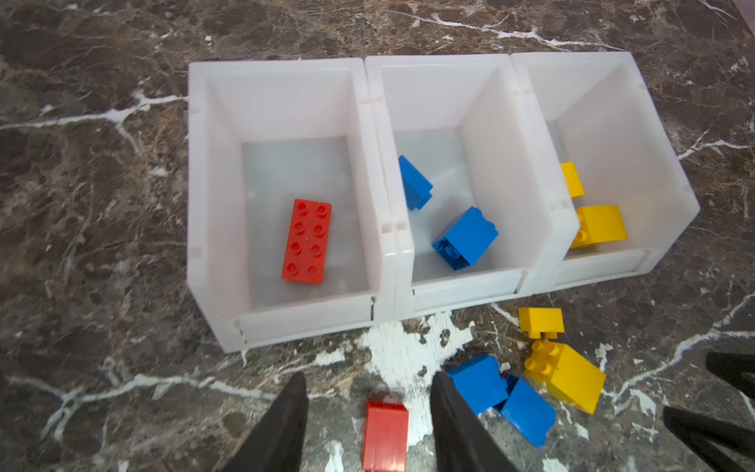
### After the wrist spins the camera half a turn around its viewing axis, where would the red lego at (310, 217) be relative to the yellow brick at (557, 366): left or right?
right

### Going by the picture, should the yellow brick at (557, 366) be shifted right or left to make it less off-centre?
left

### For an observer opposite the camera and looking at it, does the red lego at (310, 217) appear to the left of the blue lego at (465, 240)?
no

